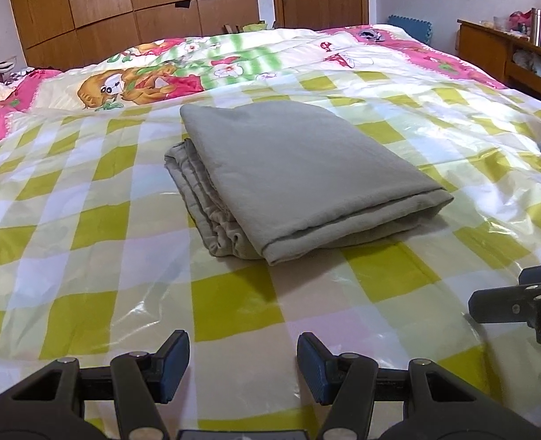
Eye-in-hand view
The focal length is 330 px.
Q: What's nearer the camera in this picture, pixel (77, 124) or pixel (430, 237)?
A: Pixel (430, 237).
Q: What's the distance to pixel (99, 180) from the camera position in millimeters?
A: Approximately 326 millimeters.
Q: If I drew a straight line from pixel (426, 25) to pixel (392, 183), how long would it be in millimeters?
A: Approximately 2495 millimeters.
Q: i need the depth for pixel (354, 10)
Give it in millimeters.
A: Approximately 2519 millimeters.
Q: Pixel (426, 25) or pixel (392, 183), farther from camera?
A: Pixel (426, 25).
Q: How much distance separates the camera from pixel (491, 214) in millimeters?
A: Approximately 262 millimeters.
